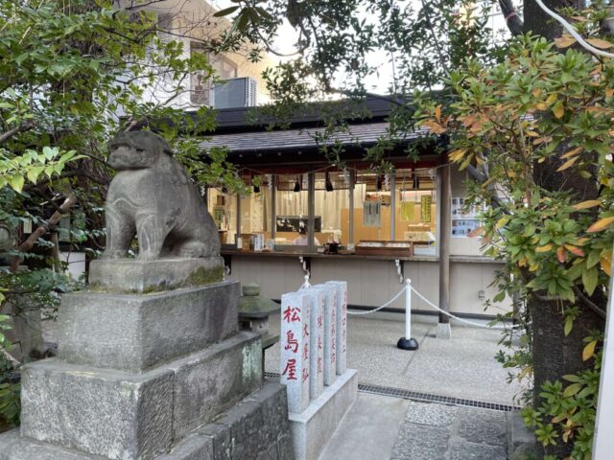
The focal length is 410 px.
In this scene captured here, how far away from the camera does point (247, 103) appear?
13570 mm

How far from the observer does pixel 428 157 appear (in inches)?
336

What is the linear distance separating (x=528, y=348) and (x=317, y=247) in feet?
21.2

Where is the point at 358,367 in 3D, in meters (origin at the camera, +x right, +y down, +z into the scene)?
(0.76, 2.04, 6.15)

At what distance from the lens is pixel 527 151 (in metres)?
2.69

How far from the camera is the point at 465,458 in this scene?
356cm

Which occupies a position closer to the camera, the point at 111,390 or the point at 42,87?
the point at 111,390

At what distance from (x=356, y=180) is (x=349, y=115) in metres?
4.16

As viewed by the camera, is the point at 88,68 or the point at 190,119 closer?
the point at 88,68

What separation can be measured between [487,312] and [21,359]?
26.2ft

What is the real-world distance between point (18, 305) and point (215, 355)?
8.00 ft

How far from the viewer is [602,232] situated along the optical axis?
187cm

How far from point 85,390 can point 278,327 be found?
6301 millimetres

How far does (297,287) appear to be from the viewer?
9.70 metres

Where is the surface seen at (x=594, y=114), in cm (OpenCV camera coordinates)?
(133, -54, 192)

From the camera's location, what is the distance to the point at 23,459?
7.44 feet

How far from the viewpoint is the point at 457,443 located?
12.6ft

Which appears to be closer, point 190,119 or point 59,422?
point 59,422

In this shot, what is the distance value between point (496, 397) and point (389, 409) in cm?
142

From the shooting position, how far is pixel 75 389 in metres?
2.35

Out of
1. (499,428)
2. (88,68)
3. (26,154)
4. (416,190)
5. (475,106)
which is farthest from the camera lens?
(416,190)

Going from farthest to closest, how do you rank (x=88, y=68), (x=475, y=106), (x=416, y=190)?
1. (x=416, y=190)
2. (x=88, y=68)
3. (x=475, y=106)

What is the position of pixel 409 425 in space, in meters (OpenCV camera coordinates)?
(1.06, 2.03, 4.31)
